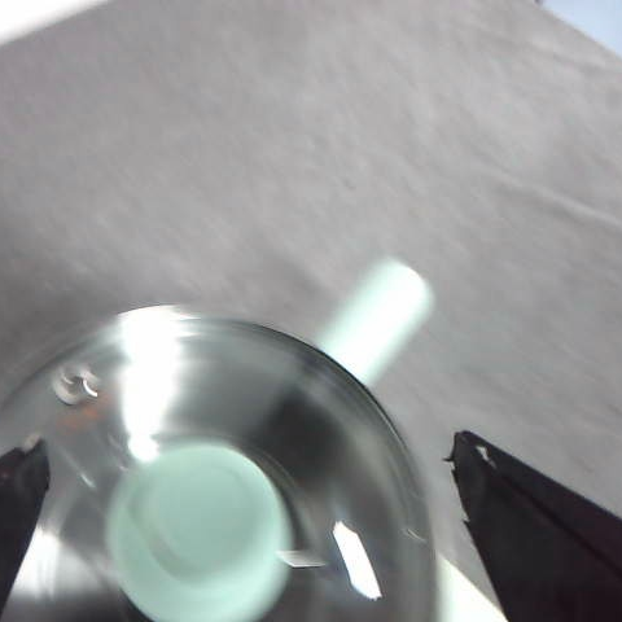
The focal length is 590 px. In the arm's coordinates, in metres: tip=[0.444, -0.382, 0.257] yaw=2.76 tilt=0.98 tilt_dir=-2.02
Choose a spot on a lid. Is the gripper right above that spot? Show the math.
Lid: at (205, 481)
Where the gripper would land: (241, 515)
Error right in the picture ≈ -0.010 m
Error up in the picture ≈ 0.008 m
Picture right, in the arm's axes = (cos(yaw), sin(yaw)) = (cos(2.76), sin(2.76)) = (-0.928, 0.372)
Picture up, in the arm's axes = (-sin(yaw), cos(yaw)) = (-0.372, -0.928)
Move = error right * picture right + error up * picture up = -0.010 * (-0.928, 0.372) + 0.008 * (-0.372, -0.928) = (0.006, -0.011) m
Goal = tip + move = (0.444, -0.382) + (0.006, -0.011) = (0.450, -0.393) m
Length of the move = sqrt(0.006^2 + (-0.011)^2) = 0.013 m
Lined up (within 0.02 m)? 0.013 < 0.02, so yes
